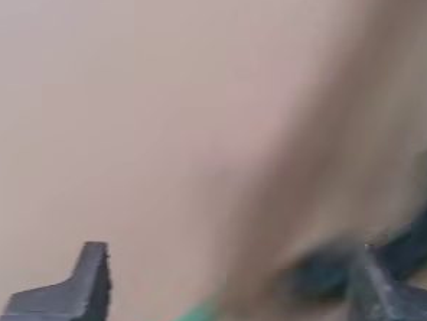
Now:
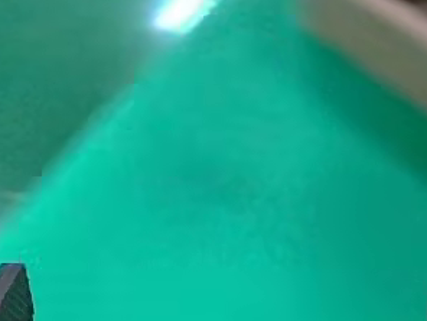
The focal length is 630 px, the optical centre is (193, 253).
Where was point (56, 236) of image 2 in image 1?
out of view
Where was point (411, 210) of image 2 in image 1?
out of view
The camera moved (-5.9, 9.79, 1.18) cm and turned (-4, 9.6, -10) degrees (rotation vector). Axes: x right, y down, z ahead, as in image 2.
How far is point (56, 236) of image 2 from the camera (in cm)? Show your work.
Match in image 1: out of view, so can't triangulate
Depth ~ 28.2 cm
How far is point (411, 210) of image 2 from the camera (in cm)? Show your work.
Match in image 1: out of view, so can't triangulate
Depth ~ 25.6 cm
